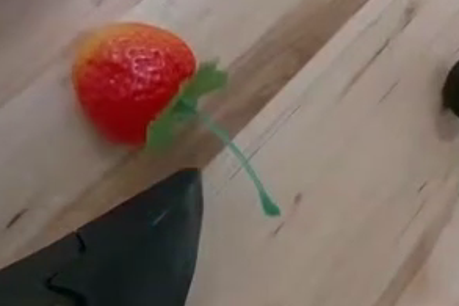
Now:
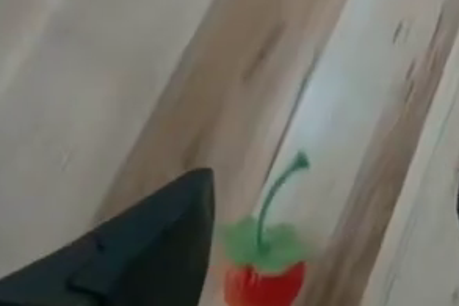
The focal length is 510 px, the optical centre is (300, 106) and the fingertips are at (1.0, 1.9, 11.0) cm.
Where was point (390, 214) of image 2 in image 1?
[282, 85]
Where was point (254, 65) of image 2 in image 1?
out of view
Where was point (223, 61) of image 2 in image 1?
out of view
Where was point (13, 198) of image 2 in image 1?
out of view
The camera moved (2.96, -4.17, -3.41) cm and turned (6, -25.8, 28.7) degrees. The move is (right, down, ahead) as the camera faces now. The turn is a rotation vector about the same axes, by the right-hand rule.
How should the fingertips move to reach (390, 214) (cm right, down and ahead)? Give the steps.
Same point in image 1: (282, 85)
Lens distortion: small
Without the rotation = (282, 85) rotated by (-6, 25.8, -28.7) degrees = (519, 89)
Parallax in x = 519 − 390 = 129 px
Pixels from centre = 519 − 300 = 219 px
Depth = (focal length × move right − pixels from centre × move ahead) ÷ parallax = (510 × 2.96 − 219 × (-3.41)) ÷ 129 = (1509.6 − (-746.79)) ÷ 129 = 2256.39 ÷ 129 = 17.5 cm
Right of the camera = (x − centre x) × depth ÷ focal length = (390 − 300) × 17.5 ÷ 510 = 3.1 cm
Down from the camera = (y − centre y) × depth ÷ focal length = (214 − 106) × 17.5 ÷ 510 = 3.7 cm
From the fingertips = (right, down, depth) − fingertips = (3.1, 3.7, 17.5) − (1.0, 1.9, 11.0) = (2.1, 1.8, 6.5) cm
Would the fingertips close on that exact spot? no
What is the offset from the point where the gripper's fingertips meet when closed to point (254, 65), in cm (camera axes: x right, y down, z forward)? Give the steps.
Same point in image 1: out of view, so can't triangulate
Depth by eye ≈ 17.9 cm
Right of the camera = (x − centre x) × depth ÷ focal length = (254 − 300) × 17.9 ÷ 510 = -1.6 cm
Down from the camera = (y − centre y) × depth ÷ focal length = (65 − 106) × 17.9 ÷ 510 = -1.4 cm
From the fingertips = (right, down, depth) − fingertips = (-1.6, -1.4, 17.9) − (1.0, 1.9, 11.0) = (-2.6, -3.3, 6.9) cm
Would the fingertips close on that exact spot? no
